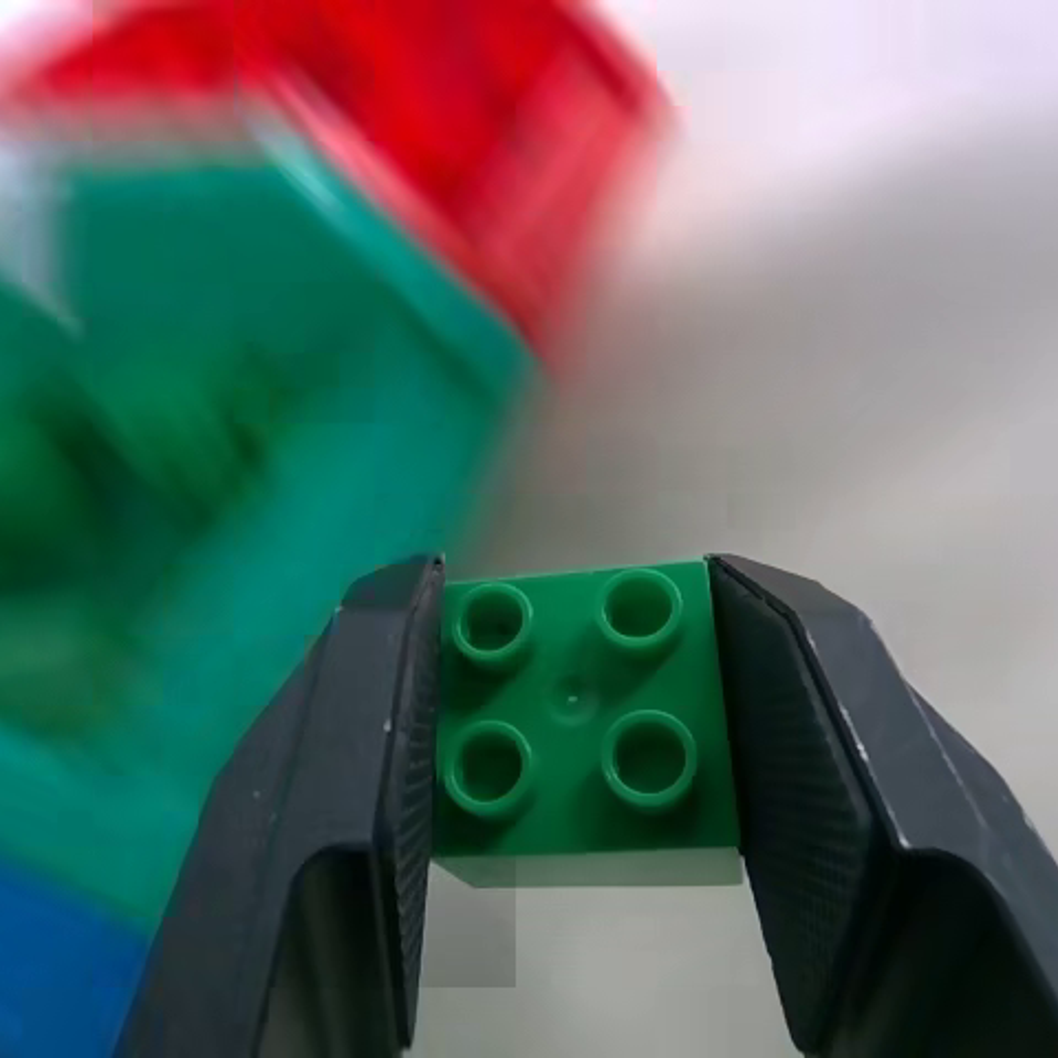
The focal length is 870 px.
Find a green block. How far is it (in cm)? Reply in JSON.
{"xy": [583, 726], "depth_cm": 8.4}
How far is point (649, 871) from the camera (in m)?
0.085
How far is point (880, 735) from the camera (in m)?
0.061
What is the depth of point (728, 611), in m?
0.085
